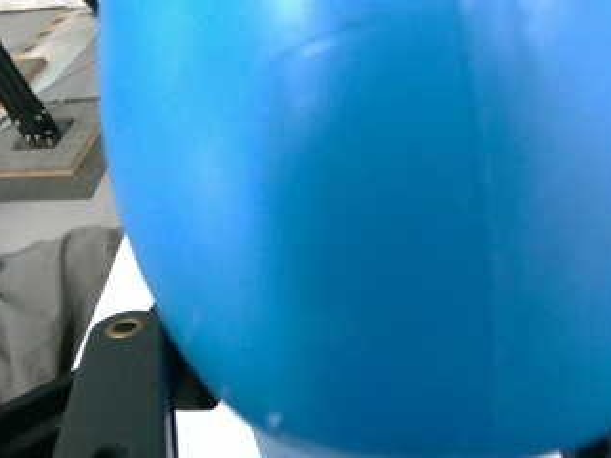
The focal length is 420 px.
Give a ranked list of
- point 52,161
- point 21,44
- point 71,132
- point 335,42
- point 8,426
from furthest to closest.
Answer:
point 21,44 → point 71,132 → point 52,161 → point 8,426 → point 335,42

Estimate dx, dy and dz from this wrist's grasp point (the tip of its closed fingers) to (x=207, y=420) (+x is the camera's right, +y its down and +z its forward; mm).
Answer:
(-50, 71, 59)

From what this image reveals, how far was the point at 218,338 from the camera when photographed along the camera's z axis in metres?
0.06

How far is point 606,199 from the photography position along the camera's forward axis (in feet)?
0.16

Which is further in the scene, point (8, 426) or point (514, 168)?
point (8, 426)

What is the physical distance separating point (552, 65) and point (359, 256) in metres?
0.03

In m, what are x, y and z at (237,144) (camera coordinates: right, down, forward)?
(-0.008, -0.010, 0.048)

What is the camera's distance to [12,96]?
4.300 feet

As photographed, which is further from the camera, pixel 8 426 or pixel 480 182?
pixel 8 426

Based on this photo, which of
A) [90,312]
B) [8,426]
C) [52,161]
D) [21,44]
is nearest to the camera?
[8,426]

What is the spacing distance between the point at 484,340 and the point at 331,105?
0.110 ft

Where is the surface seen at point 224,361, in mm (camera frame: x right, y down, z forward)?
(-12, 20, 62)

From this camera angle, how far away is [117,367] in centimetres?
7.0

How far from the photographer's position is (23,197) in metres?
1.29

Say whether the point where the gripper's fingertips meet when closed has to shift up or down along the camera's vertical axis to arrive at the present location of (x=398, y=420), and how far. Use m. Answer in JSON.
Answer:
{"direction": "down", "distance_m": 0.017}

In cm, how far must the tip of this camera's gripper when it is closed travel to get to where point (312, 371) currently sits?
5.9

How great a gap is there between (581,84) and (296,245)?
0.04 m

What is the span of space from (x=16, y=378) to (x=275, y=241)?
346 millimetres

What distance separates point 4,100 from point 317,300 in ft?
5.39

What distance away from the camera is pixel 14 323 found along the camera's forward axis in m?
0.31

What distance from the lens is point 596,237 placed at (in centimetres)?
4.9

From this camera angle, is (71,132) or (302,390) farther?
(71,132)

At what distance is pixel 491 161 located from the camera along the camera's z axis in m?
0.04

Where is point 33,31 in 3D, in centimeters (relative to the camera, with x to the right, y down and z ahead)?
(-143.2, -104.0, 216.5)

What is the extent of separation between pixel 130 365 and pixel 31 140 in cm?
165.8

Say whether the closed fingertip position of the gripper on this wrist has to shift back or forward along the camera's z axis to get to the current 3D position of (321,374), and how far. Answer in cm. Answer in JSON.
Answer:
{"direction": "back", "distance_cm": 5.8}

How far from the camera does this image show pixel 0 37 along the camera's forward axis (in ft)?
7.07
